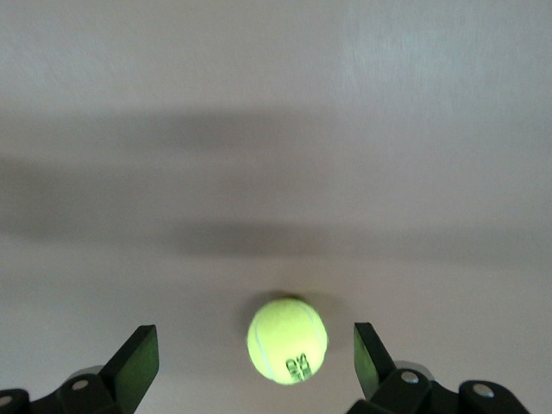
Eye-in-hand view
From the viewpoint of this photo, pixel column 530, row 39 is 8.9 in away.
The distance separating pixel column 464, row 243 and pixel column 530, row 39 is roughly 6.1 in.
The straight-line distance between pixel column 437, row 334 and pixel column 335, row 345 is 3.7 in.
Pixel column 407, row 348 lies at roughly 12.3 in from the camera.
